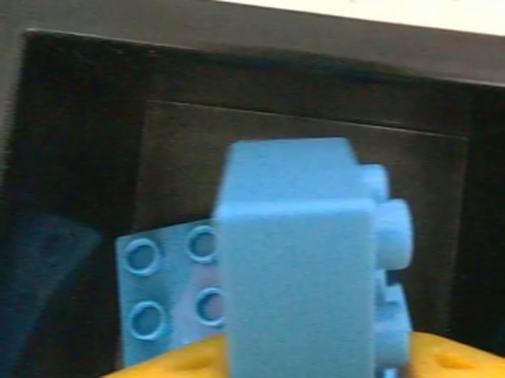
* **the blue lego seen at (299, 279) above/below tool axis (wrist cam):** Up 3.0 centimeters
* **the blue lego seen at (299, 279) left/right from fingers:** Left 0.3 centimeters
